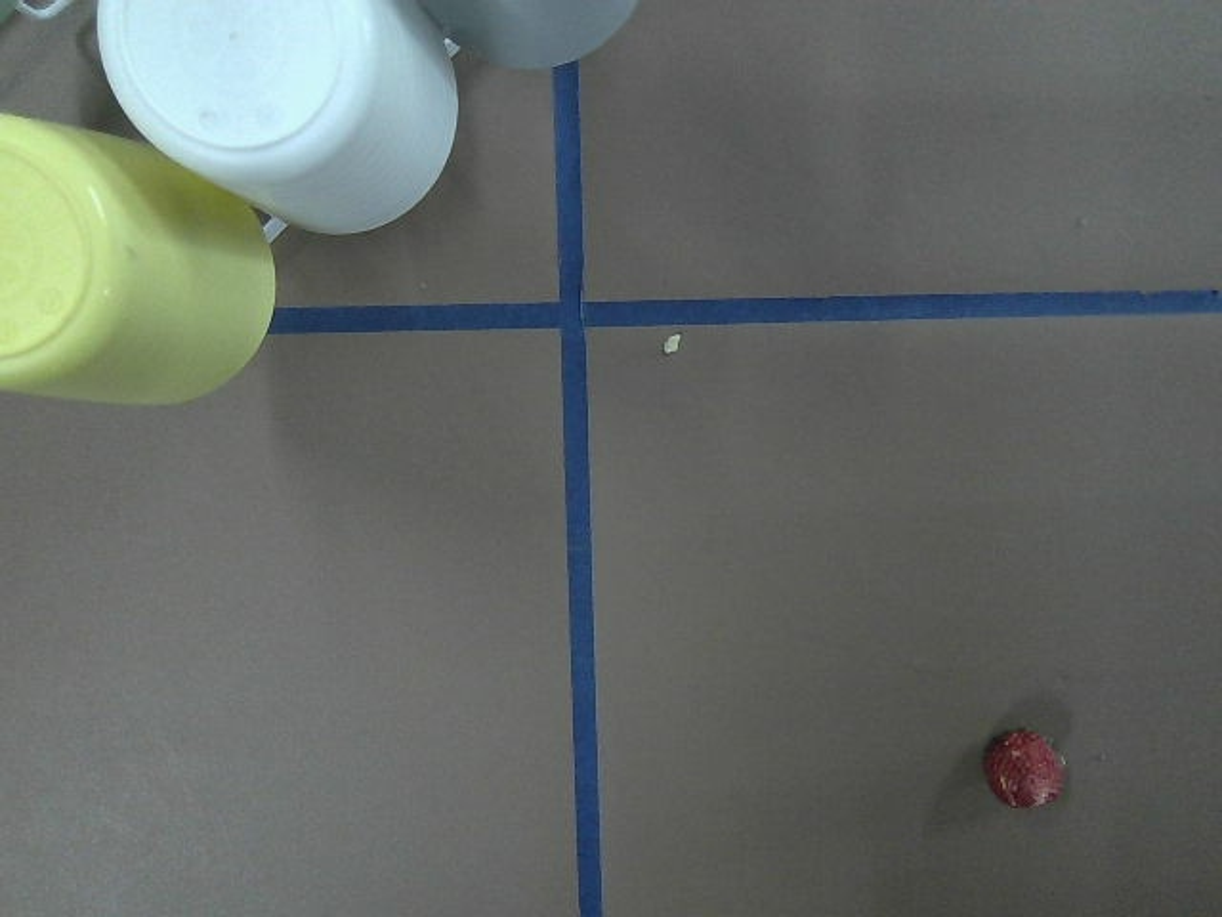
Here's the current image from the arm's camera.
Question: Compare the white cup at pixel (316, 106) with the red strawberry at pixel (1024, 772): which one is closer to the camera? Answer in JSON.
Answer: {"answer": "white cup"}

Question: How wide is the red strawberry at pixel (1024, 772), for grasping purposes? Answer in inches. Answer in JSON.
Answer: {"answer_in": 1.2}

